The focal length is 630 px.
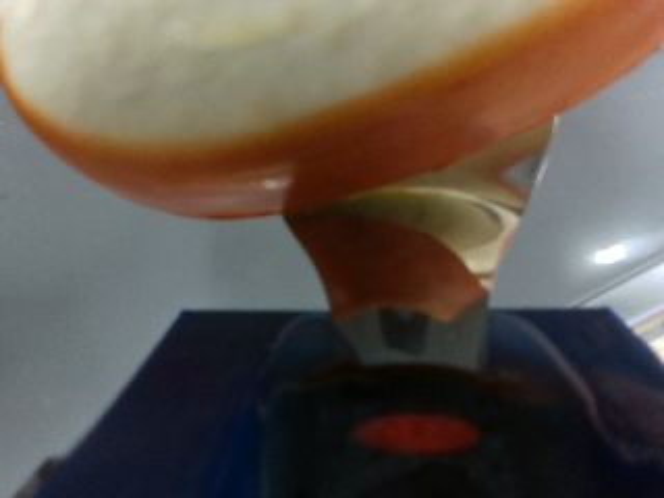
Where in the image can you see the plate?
(312,162)

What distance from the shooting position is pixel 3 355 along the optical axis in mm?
178

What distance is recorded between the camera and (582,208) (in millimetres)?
228

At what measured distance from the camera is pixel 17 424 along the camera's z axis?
17.9 centimetres

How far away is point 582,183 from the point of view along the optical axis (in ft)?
0.743

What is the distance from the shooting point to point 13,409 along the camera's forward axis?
179mm
